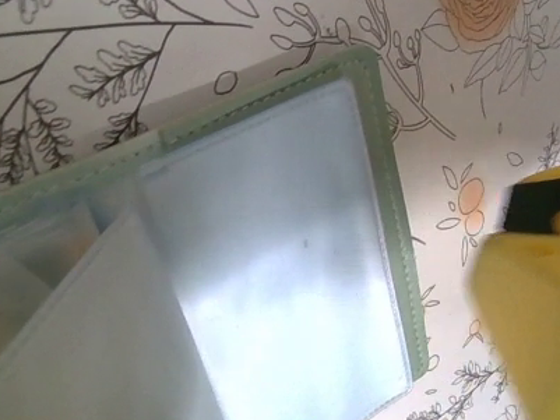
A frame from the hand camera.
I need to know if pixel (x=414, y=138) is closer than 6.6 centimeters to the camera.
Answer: no
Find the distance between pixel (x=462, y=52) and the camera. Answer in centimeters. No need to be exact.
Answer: 16 centimeters
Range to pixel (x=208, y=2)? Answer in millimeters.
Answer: 114 millimeters
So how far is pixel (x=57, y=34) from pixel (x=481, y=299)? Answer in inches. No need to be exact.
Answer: 4 inches
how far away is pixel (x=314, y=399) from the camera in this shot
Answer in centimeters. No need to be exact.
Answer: 15 centimeters
